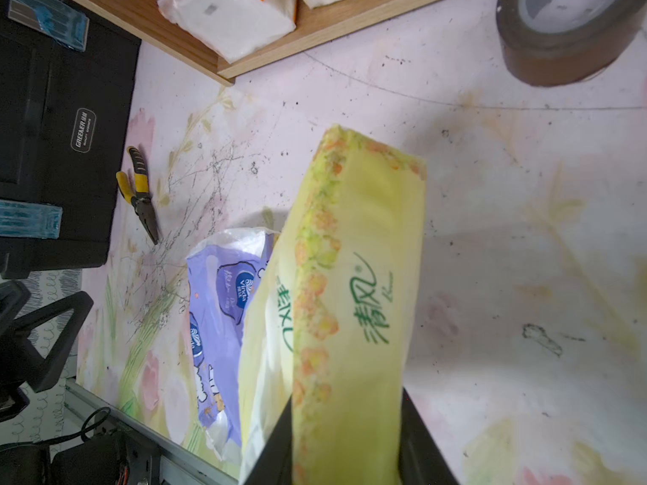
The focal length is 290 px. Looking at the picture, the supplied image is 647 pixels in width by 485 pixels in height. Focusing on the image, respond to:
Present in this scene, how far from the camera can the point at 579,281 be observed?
122mm

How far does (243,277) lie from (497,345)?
166 mm

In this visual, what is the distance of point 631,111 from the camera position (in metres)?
0.11

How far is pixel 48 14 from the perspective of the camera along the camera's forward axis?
395 mm

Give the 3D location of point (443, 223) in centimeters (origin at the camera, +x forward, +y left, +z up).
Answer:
(16.3, -7.1, 1.0)

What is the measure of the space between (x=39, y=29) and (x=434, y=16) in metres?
0.51

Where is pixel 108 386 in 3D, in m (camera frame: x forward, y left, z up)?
(0.474, 0.333, -0.210)

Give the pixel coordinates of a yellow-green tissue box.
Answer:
(352, 273)

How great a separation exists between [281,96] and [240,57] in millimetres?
51

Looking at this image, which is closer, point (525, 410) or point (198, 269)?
point (525, 410)

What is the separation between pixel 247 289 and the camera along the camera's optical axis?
0.687ft

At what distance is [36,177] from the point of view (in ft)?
1.39

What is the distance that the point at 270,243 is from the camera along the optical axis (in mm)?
213

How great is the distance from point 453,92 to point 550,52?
5.4cm

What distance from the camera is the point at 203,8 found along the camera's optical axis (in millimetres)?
212

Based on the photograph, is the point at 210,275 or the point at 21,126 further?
the point at 21,126

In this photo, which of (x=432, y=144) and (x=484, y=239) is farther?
(x=432, y=144)

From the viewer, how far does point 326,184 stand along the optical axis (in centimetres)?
8.9
